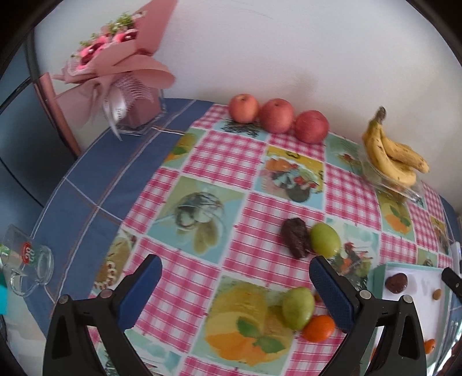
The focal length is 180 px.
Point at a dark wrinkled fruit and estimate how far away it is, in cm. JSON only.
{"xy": [295, 237], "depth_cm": 20.4}
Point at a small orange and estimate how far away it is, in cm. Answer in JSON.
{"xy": [319, 328], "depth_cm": 14.0}
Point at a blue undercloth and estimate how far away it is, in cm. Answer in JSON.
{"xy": [86, 185], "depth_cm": 27.6}
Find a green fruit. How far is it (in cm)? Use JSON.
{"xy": [324, 240], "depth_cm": 19.6}
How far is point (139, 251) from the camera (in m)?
0.215
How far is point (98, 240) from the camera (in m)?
0.218
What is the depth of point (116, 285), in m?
0.186
